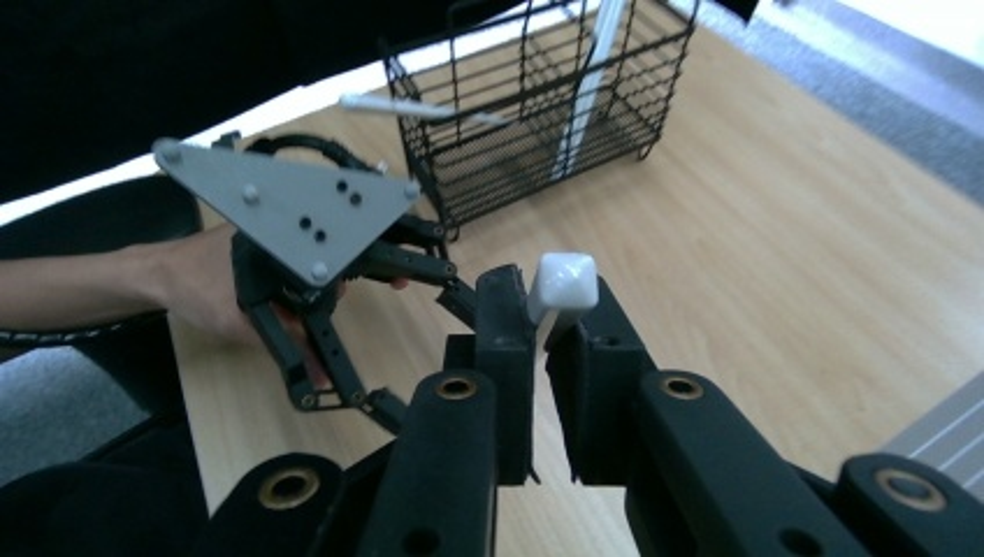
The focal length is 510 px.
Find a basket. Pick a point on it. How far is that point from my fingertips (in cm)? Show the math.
Where the fingertips would meet: pixel (531, 307), depth ≈ 11.2 cm
Basket: pixel (518, 145), depth ≈ 46.2 cm
Forward = object depth - fingertip depth = 46.2 - 11.2 = 35.0 cm
Right of the fingertips ≈ 1.6 cm
Down from the fingertips ≈ -12.8 cm
Distance = √(forward² + right² + down²) = √(35.0² + 1.6² + (-12.8)²) = 37.3 cm
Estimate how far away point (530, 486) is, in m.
0.302
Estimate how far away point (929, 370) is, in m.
0.328
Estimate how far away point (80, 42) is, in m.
0.930
